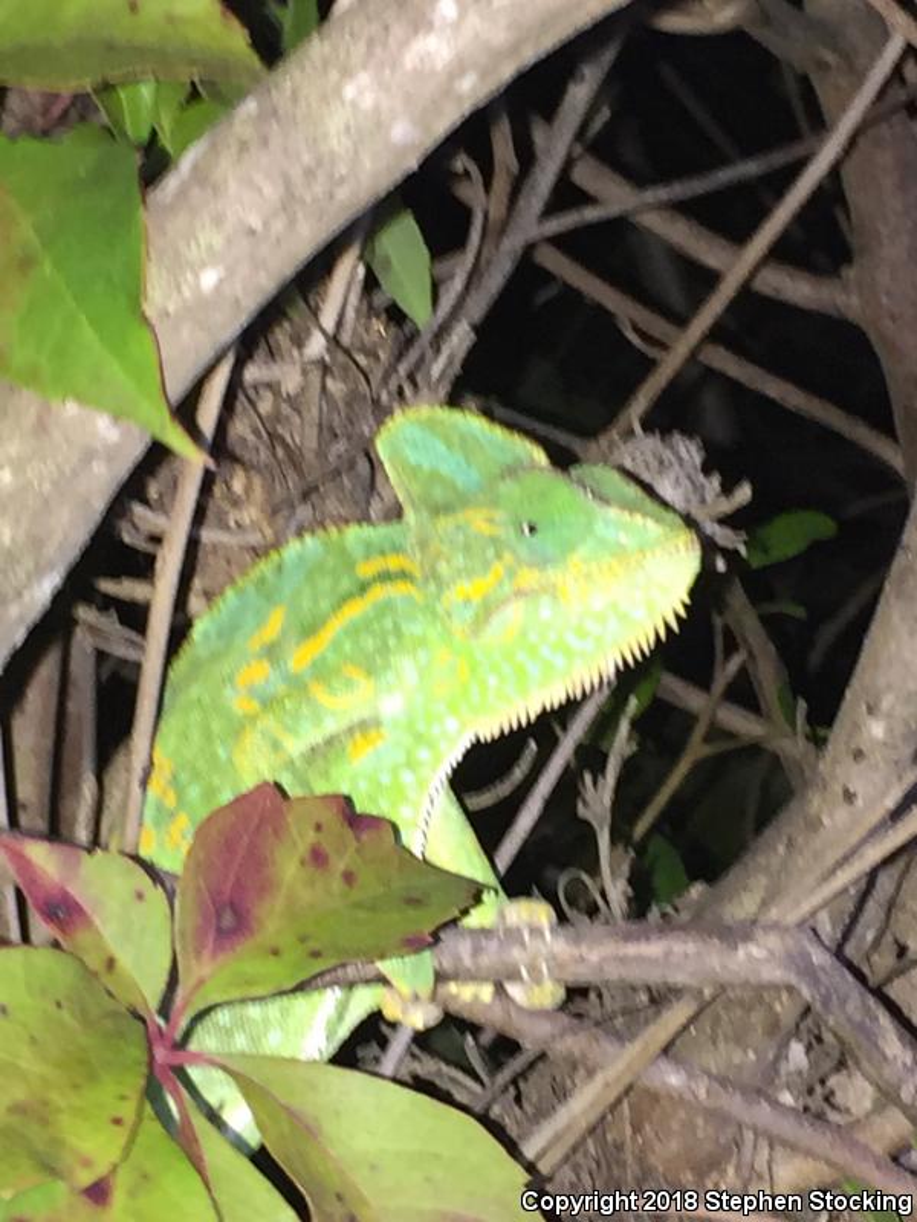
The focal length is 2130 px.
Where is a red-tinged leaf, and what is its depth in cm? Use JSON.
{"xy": [298, 895], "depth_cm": 39.1}
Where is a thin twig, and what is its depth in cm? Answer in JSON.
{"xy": [165, 607], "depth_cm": 43.3}
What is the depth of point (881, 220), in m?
0.543
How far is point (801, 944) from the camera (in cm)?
37.6
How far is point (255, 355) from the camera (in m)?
0.483
